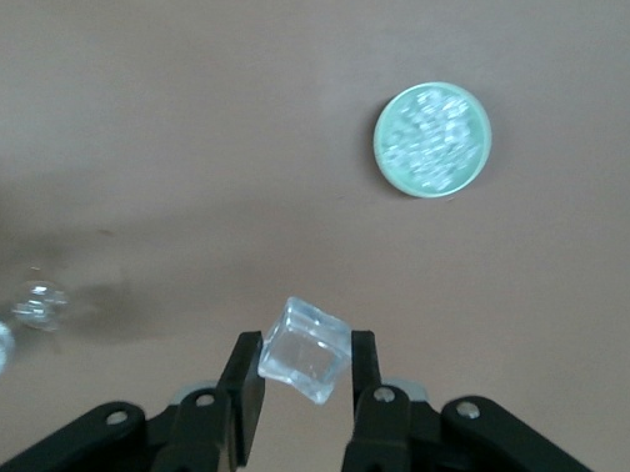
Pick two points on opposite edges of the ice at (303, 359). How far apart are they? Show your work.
True span ≈ 2.7 cm
Edges: (291, 384), (326, 314)
Apparent span = √((326 - 291)² + (384 - 314)²) = 78 px
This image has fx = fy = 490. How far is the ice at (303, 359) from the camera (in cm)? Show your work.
Distance = focal length × true span / apparent span = 490 × 2.7 / 78 = 17.0 cm
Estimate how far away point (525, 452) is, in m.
0.094
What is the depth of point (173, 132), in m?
0.614
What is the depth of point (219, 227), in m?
0.629
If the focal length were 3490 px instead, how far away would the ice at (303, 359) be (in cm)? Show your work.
Distance = focal length × true span / apparent span = 3490 × 2.7 / 78 = 120.8 cm
